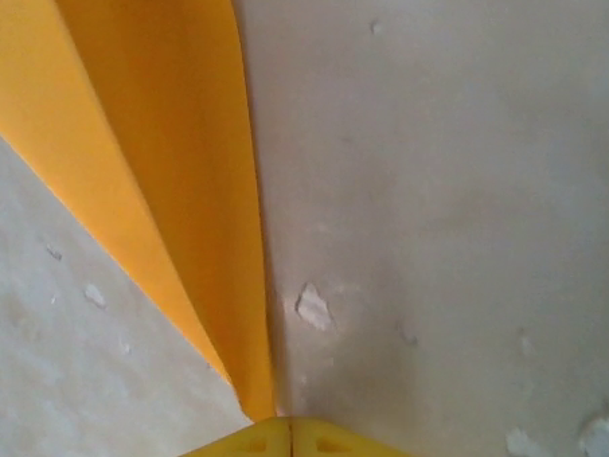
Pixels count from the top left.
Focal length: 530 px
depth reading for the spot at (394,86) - 3.1 inches.
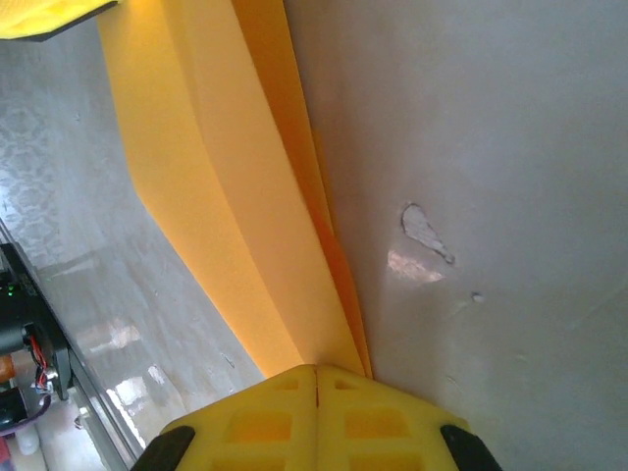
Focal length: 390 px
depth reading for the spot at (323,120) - 3.1 inches.
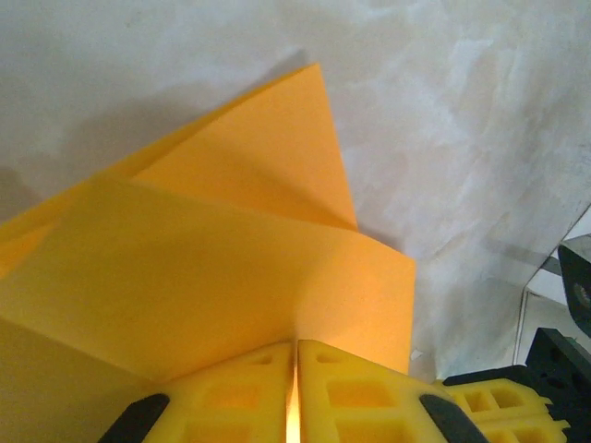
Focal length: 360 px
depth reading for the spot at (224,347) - 3.0 inches.
